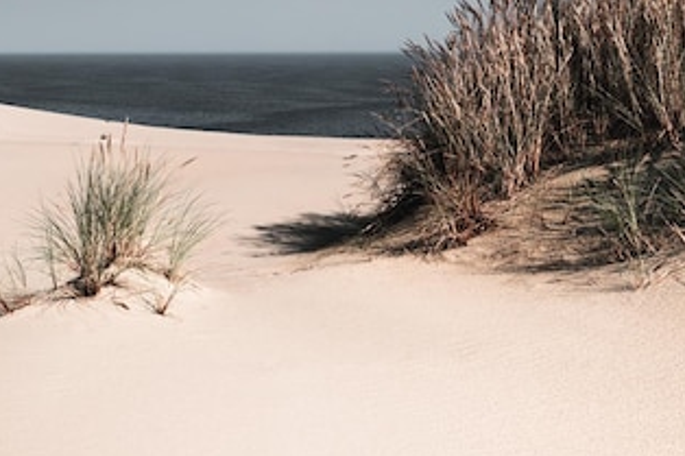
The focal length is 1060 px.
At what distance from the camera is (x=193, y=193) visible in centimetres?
1204

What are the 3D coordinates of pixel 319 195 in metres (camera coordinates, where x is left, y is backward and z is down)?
(0.25, -11.44, -0.35)

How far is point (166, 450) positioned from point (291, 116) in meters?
52.9

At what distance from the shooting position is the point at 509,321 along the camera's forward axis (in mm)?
5712

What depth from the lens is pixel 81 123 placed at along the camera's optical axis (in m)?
27.5

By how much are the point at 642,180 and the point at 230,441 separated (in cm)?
389

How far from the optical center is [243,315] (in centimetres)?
583

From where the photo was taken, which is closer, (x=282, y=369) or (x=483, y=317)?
(x=282, y=369)

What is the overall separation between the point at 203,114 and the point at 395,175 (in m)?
49.4

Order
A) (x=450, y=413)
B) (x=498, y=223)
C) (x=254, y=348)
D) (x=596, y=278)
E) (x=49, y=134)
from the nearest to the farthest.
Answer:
(x=450, y=413) → (x=254, y=348) → (x=596, y=278) → (x=498, y=223) → (x=49, y=134)

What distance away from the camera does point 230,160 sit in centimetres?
1502

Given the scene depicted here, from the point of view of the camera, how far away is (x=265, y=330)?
556cm

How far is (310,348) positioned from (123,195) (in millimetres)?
1463

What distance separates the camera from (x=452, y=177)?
757cm

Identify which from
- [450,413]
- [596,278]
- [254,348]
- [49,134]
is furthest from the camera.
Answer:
[49,134]

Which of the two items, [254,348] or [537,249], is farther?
[537,249]

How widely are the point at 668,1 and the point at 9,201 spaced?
21.6 ft

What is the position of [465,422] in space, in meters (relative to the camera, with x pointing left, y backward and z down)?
(-0.49, -4.36, 0.78)

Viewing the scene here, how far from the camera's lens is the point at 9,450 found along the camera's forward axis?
3968 millimetres

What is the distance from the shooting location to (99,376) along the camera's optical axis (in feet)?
15.6

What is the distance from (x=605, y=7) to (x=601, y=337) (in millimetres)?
3470

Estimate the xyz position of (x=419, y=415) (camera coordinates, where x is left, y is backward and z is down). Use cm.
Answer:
(-31, -441, 77)
